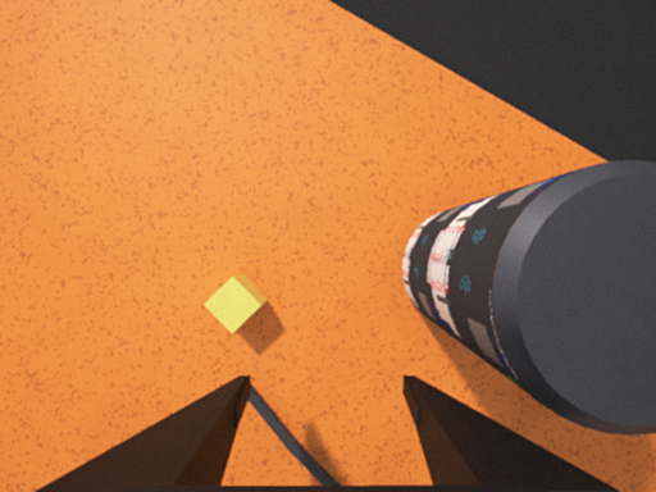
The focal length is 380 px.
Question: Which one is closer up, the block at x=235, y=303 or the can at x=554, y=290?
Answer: the can

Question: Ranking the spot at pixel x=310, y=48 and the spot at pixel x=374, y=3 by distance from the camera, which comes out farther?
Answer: The spot at pixel x=374, y=3 lies farther out.

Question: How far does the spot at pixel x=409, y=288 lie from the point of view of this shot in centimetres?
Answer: The spot at pixel x=409, y=288 sits about 19.3 cm away.

